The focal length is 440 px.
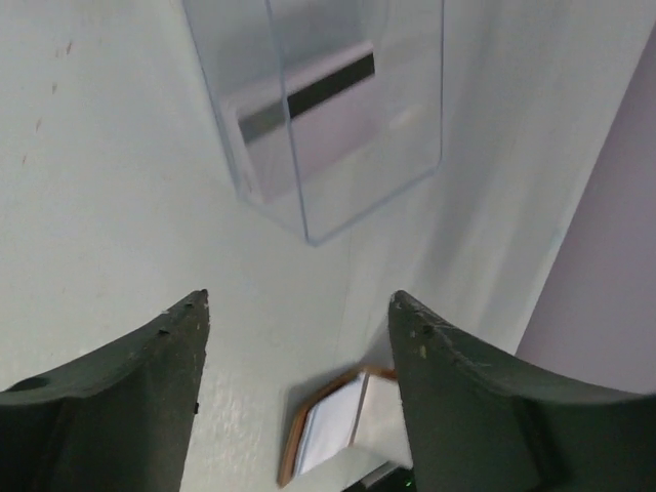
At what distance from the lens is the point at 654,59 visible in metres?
0.57

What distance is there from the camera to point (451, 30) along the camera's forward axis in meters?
0.30

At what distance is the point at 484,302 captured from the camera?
539 mm

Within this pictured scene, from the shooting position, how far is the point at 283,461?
374 mm

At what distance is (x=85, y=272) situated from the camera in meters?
0.20

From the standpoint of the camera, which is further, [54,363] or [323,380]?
[323,380]

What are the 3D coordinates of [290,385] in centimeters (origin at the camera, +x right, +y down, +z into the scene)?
(-3.0, 10.9, 34.2)

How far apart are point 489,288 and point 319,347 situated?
271 millimetres

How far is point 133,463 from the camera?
0.08 m

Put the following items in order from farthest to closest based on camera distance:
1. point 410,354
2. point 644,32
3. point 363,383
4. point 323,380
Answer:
point 644,32, point 363,383, point 323,380, point 410,354

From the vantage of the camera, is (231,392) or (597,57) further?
(597,57)

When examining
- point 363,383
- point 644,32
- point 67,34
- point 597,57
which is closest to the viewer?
point 67,34

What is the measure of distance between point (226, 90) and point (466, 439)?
0.607 feet

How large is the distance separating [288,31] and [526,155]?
0.32 meters

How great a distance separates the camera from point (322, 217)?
29.1 cm

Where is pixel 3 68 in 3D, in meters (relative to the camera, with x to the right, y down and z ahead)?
(-0.116, -0.063, 0.149)

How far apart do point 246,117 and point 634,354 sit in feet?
2.21

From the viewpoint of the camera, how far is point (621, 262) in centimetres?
63.2

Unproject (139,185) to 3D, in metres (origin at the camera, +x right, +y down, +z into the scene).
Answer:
(-0.087, -0.028, 0.199)

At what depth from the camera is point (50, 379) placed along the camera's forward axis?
0.242 ft

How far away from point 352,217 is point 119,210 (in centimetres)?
16.0

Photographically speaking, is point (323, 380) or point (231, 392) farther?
point (323, 380)

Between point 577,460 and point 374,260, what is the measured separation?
296 mm
